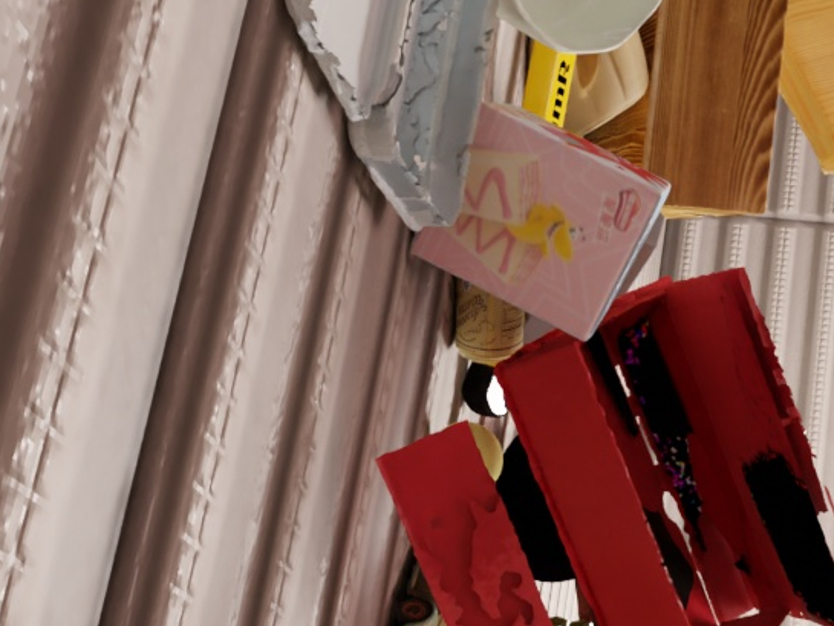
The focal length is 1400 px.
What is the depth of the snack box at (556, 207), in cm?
67.4
